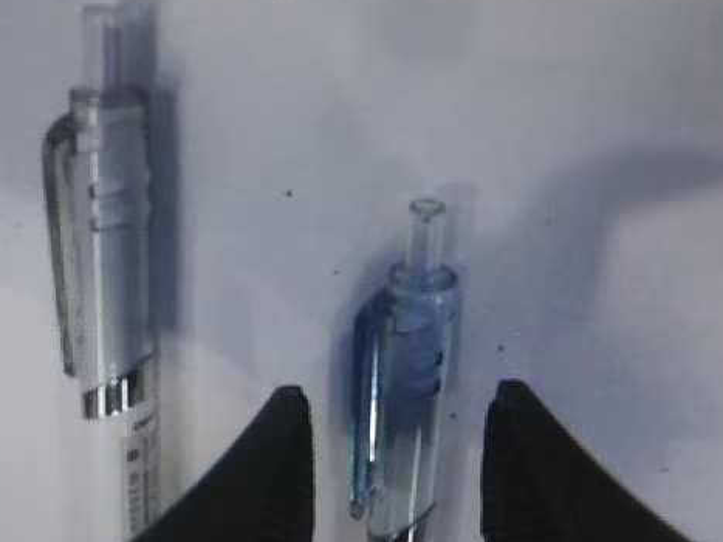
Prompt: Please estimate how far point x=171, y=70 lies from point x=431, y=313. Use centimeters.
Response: It's about 5.3 cm.

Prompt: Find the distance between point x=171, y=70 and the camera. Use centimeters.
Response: Close to 11.4 cm.

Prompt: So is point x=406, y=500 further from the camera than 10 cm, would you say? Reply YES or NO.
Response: YES.

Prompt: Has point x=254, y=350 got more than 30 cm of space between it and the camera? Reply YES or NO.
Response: NO.

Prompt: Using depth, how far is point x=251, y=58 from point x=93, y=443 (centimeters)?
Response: Around 6.7 cm, point to point.

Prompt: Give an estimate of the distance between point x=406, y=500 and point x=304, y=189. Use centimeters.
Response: Around 5.5 cm.

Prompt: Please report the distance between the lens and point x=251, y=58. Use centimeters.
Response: Somewhere near 11.2 cm.

